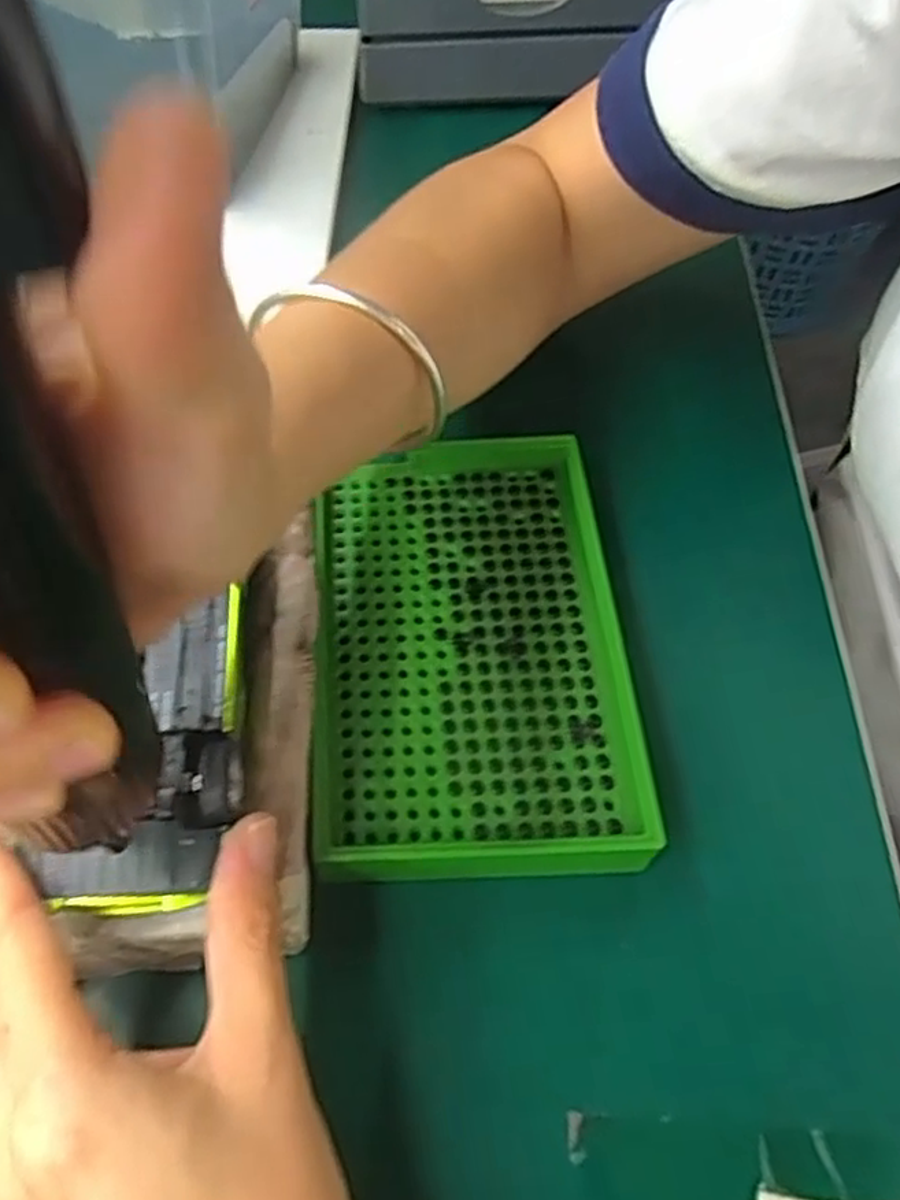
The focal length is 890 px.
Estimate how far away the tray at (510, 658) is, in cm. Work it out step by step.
Endpoints: (488, 440), (488, 876)
Physical size ≈ 13.2 cm
Size in the image = 876 - 440 = 436 px
Distance from the camera = focal length × physical size / size in the image = 890 × 13.2 / 436 = 26.9 cm
